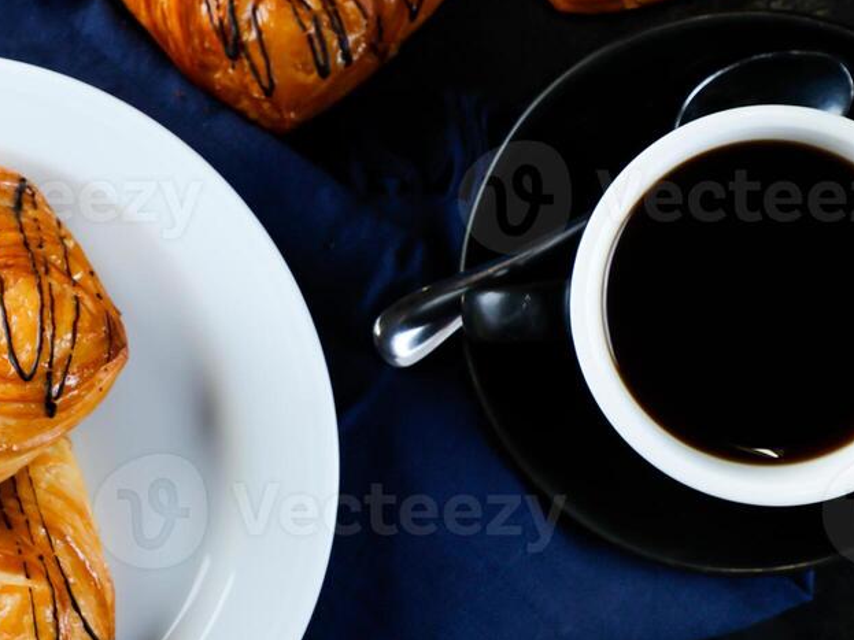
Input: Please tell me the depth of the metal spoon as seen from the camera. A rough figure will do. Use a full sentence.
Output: The range from the camera to the metal spoon is 0.49 m.
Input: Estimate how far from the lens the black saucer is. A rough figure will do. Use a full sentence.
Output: The estimated depth of the black saucer from the camera is 0.50 m.
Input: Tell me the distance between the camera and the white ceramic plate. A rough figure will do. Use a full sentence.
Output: Looking through the camera, the white ceramic plate is about 0.52 m away.
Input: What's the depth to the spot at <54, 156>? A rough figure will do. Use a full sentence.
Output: Along the camera's viewing axis, the spot at <54, 156> is 0.50 m out.
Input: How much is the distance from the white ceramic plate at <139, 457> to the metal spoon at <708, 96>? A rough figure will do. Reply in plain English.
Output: Straight-line distance, the white ceramic plate at <139, 457> to the metal spoon at <708, 96>: 0.18 m.
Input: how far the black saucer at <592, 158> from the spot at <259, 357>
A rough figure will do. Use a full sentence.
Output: The distance from the black saucer at <592, 158> to the spot at <259, 357> is 0.10 m.
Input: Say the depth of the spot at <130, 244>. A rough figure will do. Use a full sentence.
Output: The range from the camera to the spot at <130, 244> is 0.51 m.
